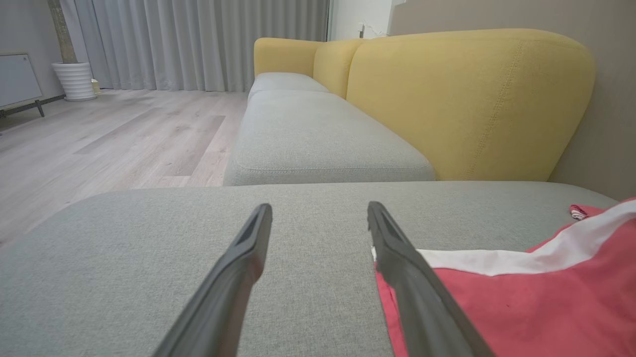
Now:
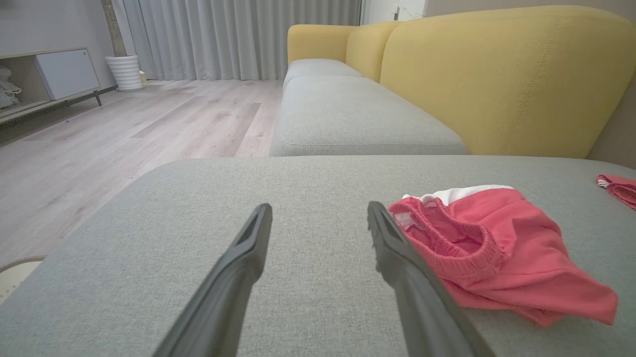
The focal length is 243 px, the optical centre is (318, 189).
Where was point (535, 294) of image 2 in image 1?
out of view
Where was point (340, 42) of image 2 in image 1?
[307, 56]
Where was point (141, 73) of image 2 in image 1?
[93, 82]
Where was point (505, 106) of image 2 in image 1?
[471, 128]
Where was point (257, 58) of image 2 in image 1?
[223, 69]
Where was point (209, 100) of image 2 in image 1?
[168, 112]
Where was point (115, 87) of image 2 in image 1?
[62, 96]
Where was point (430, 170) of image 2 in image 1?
[399, 205]
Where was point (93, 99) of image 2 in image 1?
[35, 109]
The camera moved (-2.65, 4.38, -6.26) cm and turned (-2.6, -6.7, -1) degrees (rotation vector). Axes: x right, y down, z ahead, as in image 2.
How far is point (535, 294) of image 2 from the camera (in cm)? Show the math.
Same point in image 1: out of view, so can't triangulate
Depth by eye ≈ 18.2 cm
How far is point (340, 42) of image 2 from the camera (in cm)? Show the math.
Same point in image 1: (307, 56)
Lens distortion: small
Without the rotation = (307, 56) rotated by (2.6, 6.7, 1) degrees = (338, 41)
Parallax in x = 338 − 340 = -2 px, too small to triangulate
Depth by eye ≈ 252.6 cm
